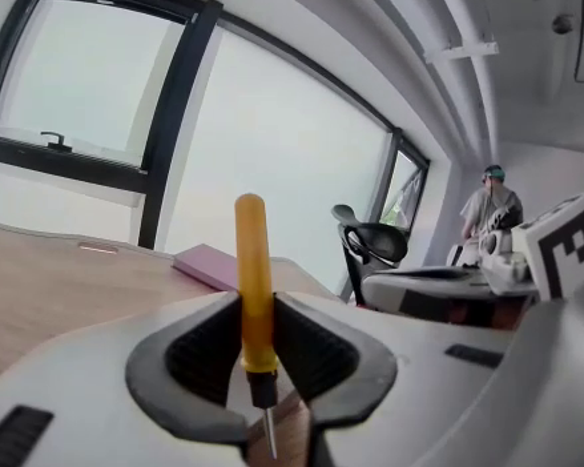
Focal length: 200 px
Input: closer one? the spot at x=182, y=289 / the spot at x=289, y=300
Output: The spot at x=289, y=300.
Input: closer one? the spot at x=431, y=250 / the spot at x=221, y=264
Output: The spot at x=221, y=264.
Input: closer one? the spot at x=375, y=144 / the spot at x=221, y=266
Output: The spot at x=221, y=266.
